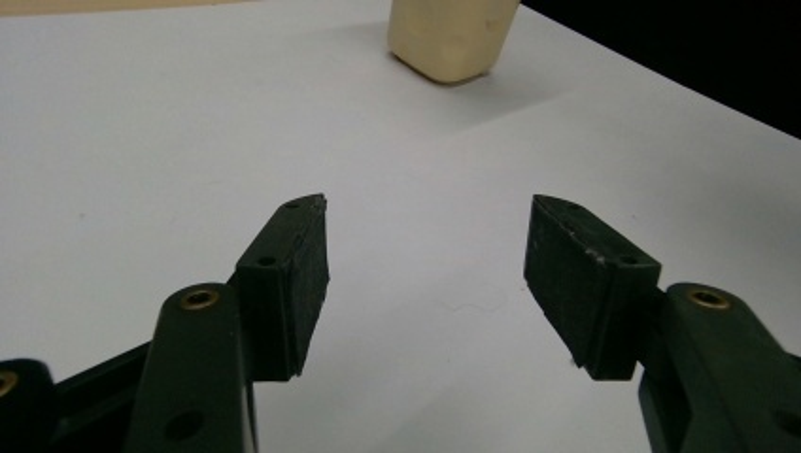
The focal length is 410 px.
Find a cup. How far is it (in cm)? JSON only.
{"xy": [452, 38], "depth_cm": 31.1}
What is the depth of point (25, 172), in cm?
20.0
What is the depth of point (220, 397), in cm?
5.3
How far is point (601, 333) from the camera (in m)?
0.081
